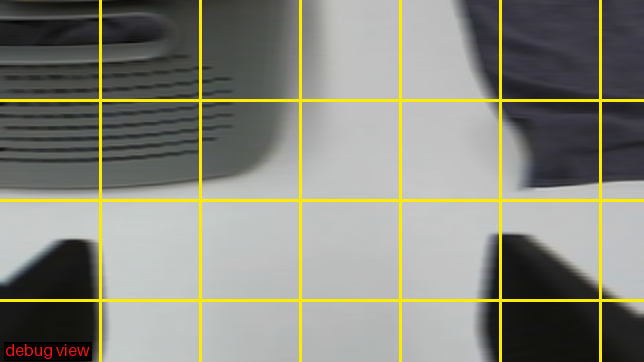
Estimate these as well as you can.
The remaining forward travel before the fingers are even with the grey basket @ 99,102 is 23.5 cm.
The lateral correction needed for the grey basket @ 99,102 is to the left.
